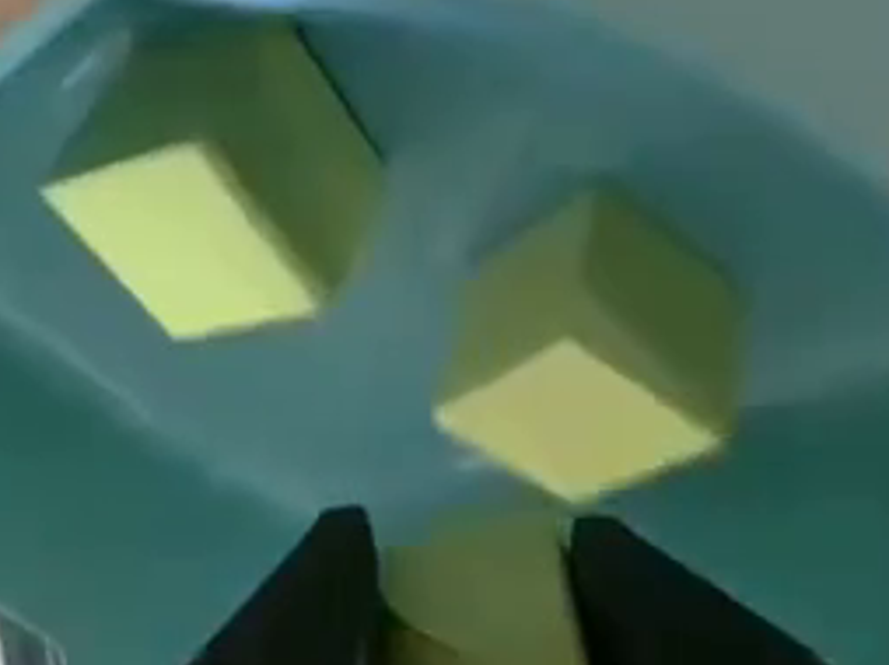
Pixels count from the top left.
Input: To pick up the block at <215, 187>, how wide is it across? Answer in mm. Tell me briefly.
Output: 43mm wide.
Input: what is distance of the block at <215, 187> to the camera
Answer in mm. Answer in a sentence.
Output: That's 142mm.
